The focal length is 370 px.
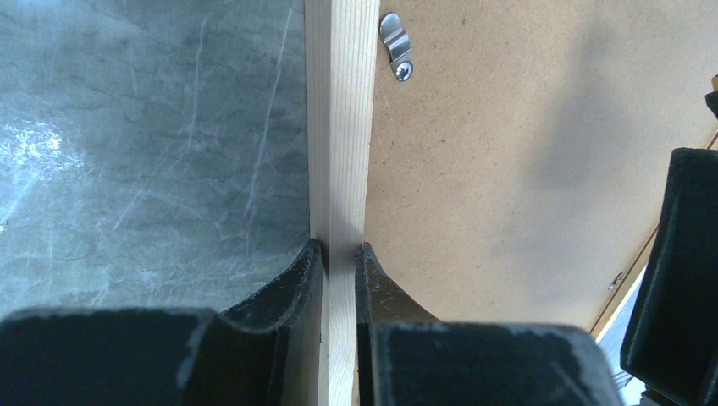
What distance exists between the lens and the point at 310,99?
11.8cm

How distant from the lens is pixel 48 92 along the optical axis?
0.296 ft

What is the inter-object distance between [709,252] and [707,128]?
21.9 centimetres

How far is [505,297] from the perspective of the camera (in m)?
0.25

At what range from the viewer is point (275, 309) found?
3.12 inches

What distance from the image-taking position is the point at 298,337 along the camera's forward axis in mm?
71

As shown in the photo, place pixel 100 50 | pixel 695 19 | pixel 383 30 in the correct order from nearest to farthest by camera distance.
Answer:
pixel 100 50, pixel 383 30, pixel 695 19

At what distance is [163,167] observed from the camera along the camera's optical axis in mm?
113

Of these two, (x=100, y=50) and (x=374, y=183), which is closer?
(x=100, y=50)

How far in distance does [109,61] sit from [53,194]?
0.04 meters

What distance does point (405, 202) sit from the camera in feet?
0.52

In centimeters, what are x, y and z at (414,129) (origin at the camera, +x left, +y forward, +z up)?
(-2.2, 13.9, 2.9)

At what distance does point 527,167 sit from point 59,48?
0.613ft

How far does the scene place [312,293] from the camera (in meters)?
0.09

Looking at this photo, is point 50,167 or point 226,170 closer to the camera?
point 50,167

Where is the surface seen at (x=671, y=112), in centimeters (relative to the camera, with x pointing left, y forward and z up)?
(-19.5, 22.4, 5.7)

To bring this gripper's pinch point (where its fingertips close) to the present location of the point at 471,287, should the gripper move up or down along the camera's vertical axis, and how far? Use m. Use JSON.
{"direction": "down", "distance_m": 0.033}

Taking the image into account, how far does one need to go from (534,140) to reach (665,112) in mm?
114

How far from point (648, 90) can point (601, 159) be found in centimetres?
4.2

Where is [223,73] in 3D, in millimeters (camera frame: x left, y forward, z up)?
(39, 107, 39)

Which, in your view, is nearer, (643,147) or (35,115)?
(35,115)

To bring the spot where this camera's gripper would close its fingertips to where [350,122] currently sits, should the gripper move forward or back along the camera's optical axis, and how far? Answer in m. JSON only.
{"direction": "back", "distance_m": 0.032}

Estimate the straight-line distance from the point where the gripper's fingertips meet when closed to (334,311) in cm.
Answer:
3.1

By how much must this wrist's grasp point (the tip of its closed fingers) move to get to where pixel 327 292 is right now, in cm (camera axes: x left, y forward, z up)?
(0.7, 0.1, -1.8)

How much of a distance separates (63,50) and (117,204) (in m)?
0.04

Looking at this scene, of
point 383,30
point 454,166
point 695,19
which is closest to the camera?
point 383,30

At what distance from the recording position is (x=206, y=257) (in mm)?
137
